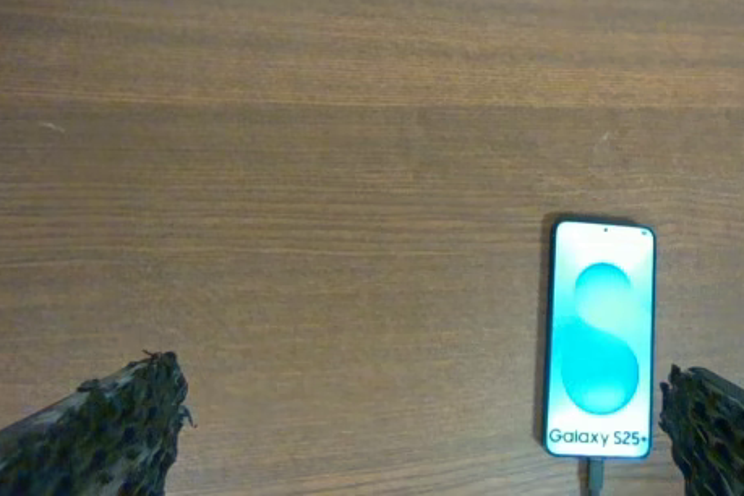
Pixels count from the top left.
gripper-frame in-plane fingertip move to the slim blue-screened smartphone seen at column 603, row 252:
4.7 inches to the right, 4.7 inches down
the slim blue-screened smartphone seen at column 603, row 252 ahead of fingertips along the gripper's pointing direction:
9.8 inches
